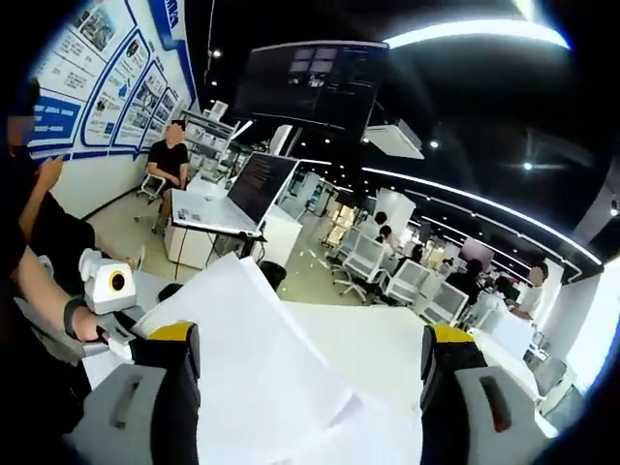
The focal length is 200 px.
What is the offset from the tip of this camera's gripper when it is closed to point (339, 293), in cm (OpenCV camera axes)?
(41.4, 79.5, 276.9)

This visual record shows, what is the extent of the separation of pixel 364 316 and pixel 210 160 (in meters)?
4.591

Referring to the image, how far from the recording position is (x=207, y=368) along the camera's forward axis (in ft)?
0.491

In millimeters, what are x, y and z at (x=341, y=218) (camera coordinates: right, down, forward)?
(741, -400, 4852)

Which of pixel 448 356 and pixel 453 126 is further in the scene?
pixel 453 126

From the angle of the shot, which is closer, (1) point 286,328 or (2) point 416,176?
(1) point 286,328

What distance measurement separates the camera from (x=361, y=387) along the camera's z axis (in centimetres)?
33.7

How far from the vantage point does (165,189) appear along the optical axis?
1.841m

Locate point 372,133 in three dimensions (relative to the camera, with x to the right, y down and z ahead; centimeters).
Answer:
(101.4, -167.0, 294.1)

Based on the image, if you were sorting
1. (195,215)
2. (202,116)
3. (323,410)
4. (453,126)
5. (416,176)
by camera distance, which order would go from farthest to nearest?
(416,176), (202,116), (453,126), (195,215), (323,410)

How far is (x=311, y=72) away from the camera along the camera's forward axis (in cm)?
50.6

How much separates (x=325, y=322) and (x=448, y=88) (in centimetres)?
265.1

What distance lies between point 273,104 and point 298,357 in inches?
28.72

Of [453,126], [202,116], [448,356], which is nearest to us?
[448,356]

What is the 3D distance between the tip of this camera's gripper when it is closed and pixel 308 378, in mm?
80

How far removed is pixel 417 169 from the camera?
3932mm

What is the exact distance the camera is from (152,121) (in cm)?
211.4

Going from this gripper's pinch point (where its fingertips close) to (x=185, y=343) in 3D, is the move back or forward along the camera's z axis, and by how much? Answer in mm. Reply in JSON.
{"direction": "back", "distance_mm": 55}

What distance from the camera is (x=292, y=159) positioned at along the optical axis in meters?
0.578

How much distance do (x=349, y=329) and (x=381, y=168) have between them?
4.824m

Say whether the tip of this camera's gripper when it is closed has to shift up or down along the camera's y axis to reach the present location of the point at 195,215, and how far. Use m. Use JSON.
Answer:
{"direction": "up", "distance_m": 0.109}

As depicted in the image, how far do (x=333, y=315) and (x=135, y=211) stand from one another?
287.9 centimetres

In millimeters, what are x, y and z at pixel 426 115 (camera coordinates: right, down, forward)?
(1657, -1704, 2198)

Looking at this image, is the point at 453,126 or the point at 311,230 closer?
the point at 453,126

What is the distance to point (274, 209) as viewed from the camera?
90.00 inches

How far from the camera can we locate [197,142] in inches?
146.36

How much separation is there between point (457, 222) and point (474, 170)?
90.44 inches
